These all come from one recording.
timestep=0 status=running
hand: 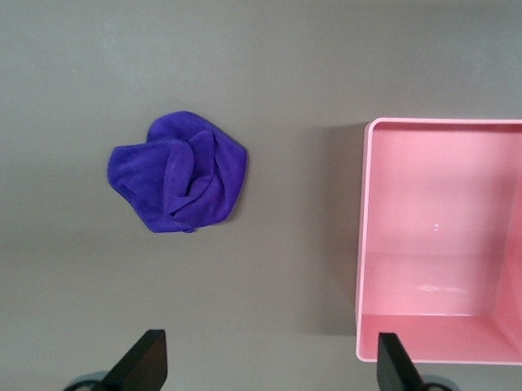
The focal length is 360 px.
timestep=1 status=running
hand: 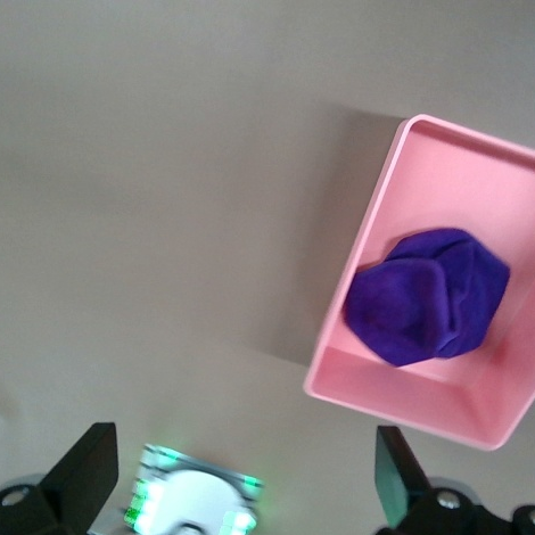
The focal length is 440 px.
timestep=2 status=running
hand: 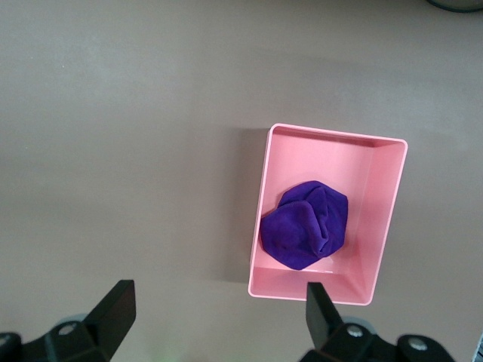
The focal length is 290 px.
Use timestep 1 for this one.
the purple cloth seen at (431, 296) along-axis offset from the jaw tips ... 13 inches
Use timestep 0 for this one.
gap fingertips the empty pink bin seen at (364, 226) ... 11 inches
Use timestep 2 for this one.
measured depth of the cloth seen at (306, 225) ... 23 inches
